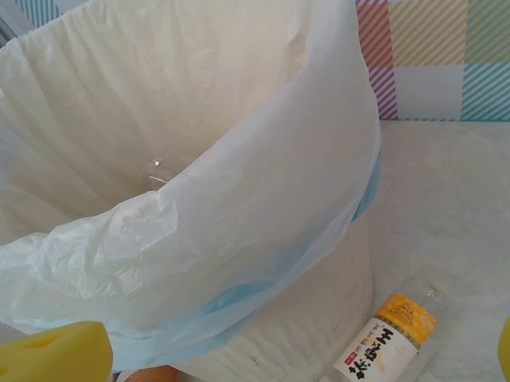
Along the approach axis only, how far from the fingertips to the bag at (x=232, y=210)? No need to be exact. Approximately 55 millimeters.
how do i move the hand so it points straight at the bag, left/right and up/down
No need to be exact. It needs 25 millimeters left and 4 millimeters up.
